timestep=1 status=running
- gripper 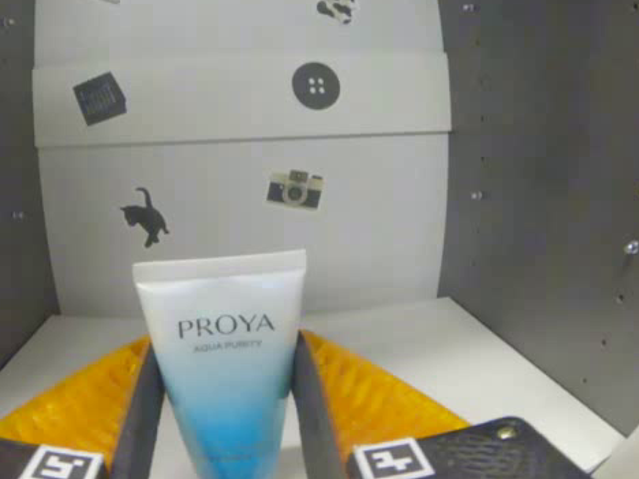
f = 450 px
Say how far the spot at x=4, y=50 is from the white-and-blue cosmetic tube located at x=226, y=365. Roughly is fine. The actual distance between the spot at x=4, y=50 and the white-and-blue cosmetic tube located at x=226, y=365 is close to 29 centimetres.
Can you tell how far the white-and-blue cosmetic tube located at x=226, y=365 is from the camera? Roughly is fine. The depth of the white-and-blue cosmetic tube located at x=226, y=365 is 12 centimetres.
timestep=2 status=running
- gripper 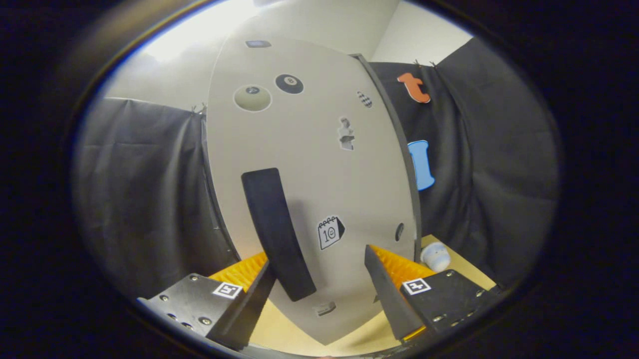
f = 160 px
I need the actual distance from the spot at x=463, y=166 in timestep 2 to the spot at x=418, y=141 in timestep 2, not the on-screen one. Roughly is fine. The real-world distance between the spot at x=463, y=166 in timestep 2 and the spot at x=418, y=141 in timestep 2 is approximately 36 centimetres.
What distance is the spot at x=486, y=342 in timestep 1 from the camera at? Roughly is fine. The distance between the lens and the spot at x=486, y=342 in timestep 1 is 31 centimetres.
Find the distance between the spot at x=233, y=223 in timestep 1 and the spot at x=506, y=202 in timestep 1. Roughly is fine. Taking depth into account, the spot at x=233, y=223 in timestep 1 and the spot at x=506, y=202 in timestep 1 are 21 centimetres apart.
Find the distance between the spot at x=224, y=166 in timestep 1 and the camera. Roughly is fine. The depth of the spot at x=224, y=166 in timestep 1 is 33 centimetres.
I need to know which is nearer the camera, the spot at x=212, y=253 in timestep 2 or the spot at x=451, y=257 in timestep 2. Of the spot at x=212, y=253 in timestep 2 and the spot at x=451, y=257 in timestep 2, the camera is closer to the spot at x=451, y=257 in timestep 2.
